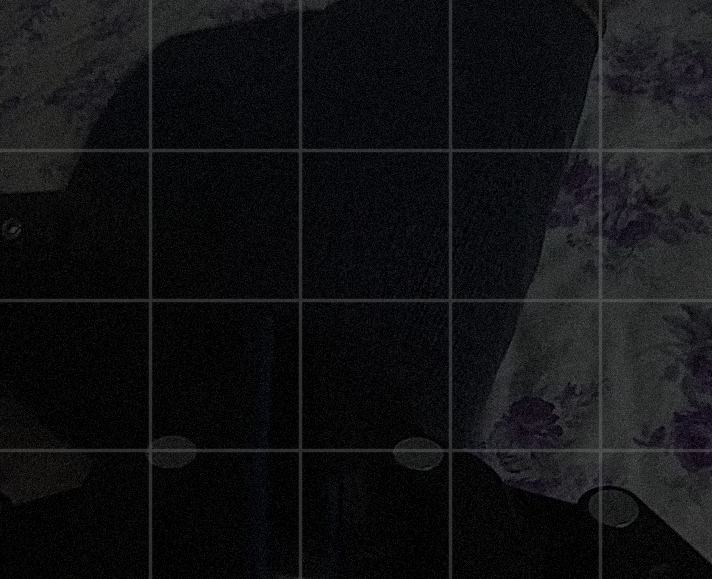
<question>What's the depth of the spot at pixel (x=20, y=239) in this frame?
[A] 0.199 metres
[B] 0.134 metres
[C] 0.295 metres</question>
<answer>B</answer>
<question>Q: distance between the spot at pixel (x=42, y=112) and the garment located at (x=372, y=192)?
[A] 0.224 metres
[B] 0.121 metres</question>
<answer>A</answer>
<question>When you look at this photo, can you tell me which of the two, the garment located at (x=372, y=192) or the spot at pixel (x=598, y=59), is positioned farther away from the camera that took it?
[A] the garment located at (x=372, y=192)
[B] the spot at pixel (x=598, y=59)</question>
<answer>B</answer>
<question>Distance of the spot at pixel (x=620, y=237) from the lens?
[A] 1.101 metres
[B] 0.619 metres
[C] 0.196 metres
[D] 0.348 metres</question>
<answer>C</answer>
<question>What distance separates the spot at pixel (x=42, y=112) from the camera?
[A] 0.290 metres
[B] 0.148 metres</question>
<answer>A</answer>
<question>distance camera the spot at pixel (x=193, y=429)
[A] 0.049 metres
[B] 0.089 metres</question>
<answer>B</answer>
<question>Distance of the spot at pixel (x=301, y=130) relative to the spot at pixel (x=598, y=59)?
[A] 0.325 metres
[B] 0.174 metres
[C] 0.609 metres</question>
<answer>B</answer>
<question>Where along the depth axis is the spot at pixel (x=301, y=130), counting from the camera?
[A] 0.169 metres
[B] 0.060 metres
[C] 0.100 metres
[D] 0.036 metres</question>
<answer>A</answer>
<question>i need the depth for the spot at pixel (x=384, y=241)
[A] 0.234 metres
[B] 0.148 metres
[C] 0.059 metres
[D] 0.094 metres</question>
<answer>B</answer>
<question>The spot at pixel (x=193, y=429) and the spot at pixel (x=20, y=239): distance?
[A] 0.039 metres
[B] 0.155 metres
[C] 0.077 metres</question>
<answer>C</answer>
